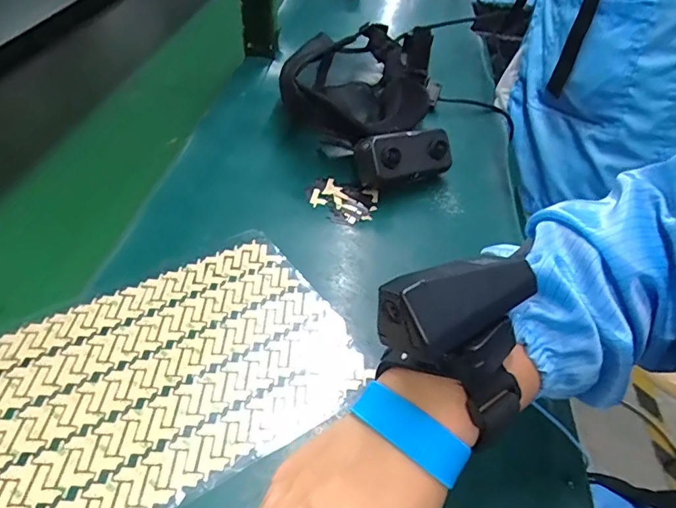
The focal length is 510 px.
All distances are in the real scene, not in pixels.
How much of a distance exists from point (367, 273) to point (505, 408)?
0.223m

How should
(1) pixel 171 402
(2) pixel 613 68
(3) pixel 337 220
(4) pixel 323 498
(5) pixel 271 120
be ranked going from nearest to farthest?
(4) pixel 323 498 → (1) pixel 171 402 → (3) pixel 337 220 → (5) pixel 271 120 → (2) pixel 613 68

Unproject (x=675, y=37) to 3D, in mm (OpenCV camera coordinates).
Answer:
(408, -261, 622)

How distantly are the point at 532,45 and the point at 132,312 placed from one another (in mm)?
745

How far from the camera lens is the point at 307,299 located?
1.323ft

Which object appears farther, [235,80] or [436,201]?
[235,80]

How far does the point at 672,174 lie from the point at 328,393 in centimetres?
23.5

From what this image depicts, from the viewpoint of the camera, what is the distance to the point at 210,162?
20.96 inches

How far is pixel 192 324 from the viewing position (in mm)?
376

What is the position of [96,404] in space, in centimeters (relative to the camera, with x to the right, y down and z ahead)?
(-15.1, 9.4, 32.2)

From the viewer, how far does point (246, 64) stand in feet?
2.363

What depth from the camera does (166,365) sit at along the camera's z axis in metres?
0.350

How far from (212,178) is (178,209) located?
0.061 metres

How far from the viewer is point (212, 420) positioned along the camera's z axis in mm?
323

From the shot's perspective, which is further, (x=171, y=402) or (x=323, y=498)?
(x=171, y=402)

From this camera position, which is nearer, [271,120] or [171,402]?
[171,402]

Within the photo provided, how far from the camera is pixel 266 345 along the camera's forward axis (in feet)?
1.218

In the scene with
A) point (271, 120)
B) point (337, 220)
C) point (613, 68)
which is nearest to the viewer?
point (337, 220)

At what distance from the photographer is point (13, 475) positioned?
0.286 m

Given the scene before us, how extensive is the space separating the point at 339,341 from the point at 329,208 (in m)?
0.160

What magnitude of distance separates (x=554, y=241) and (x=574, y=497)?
161mm

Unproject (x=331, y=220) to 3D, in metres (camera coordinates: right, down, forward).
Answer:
(-0.006, -0.032, 0.481)

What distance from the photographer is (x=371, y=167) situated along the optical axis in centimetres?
49.4
